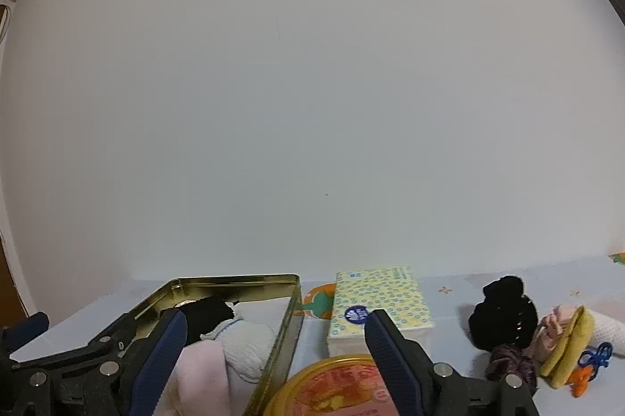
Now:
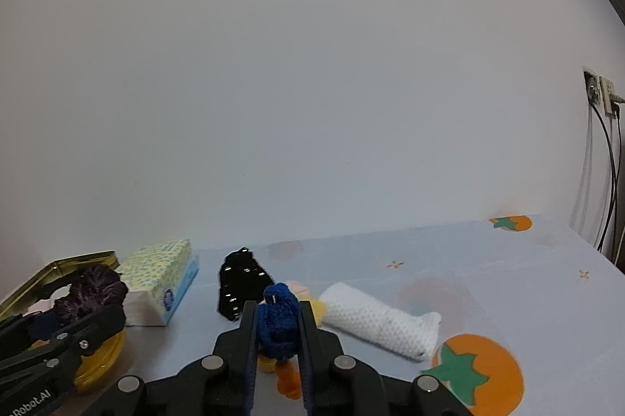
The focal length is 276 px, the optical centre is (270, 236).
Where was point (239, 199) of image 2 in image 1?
[444, 227]
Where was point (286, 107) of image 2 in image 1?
[497, 137]
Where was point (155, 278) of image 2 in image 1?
[427, 312]
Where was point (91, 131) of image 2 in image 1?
[259, 119]
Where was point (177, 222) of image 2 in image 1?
[367, 246]
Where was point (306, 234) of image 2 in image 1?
[494, 267]
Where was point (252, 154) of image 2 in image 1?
[465, 180]
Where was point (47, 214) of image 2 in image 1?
[157, 218]
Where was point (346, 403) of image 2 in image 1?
on the gripper
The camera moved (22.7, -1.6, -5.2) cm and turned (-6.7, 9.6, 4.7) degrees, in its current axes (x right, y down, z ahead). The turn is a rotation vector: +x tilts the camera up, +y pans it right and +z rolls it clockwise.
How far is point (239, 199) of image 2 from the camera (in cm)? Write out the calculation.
In image 1: (444, 227)
Lens distortion: too large to triangulate
Estimated depth ~ 41.0 cm
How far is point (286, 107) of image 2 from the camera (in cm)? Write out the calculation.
In image 1: (497, 137)
Lens distortion: too large to triangulate
Estimated depth ~ 34.0 cm
